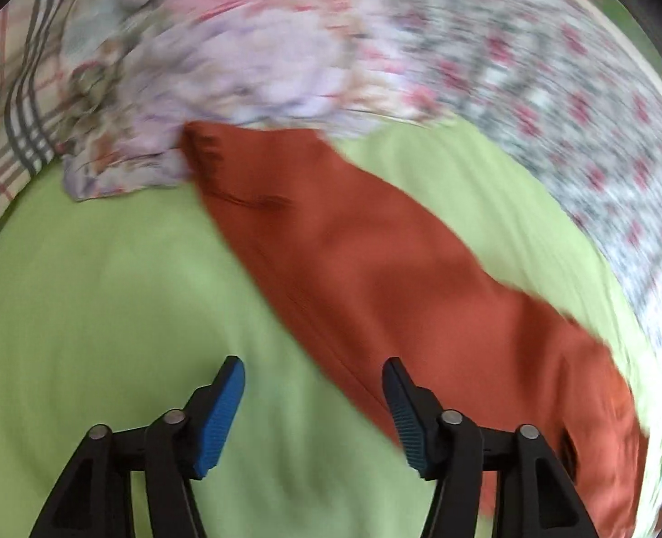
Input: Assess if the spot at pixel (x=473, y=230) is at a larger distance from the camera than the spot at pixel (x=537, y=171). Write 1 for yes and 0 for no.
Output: 0
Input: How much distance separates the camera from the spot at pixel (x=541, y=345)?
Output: 6.4 inches
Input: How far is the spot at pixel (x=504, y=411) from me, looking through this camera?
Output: 5.6 inches
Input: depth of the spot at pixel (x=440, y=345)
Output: 5.9 inches
